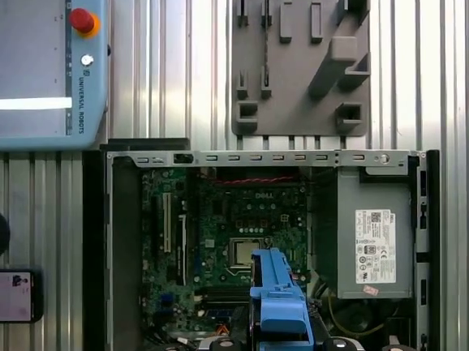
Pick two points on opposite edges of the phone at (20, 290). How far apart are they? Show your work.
True size ≈ 7.8 cm
Opposite edges: (20, 270), (20, 323)
Size in the image = 323 − 270 = 53 px
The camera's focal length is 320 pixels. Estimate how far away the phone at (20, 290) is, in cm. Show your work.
Depth = focal length × true size ÷ size in the image = 320 × 7.8 ÷ 53 = 47.1 cm
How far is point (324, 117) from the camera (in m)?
0.489
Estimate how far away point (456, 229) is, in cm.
49.7
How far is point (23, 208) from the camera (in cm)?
48.6
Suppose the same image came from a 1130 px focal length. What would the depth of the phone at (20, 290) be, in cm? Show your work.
Depth = focal length × true size ÷ size in the image = 1130 × 7.8 ÷ 53 = 166.3 cm
